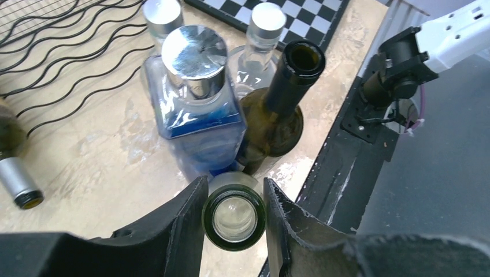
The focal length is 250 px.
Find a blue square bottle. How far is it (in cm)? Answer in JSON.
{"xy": [201, 124], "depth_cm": 15.2}
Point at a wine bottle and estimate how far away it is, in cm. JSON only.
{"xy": [17, 182], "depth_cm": 31.6}
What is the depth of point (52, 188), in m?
0.375
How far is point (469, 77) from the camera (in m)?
0.557
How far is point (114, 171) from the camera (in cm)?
39.5
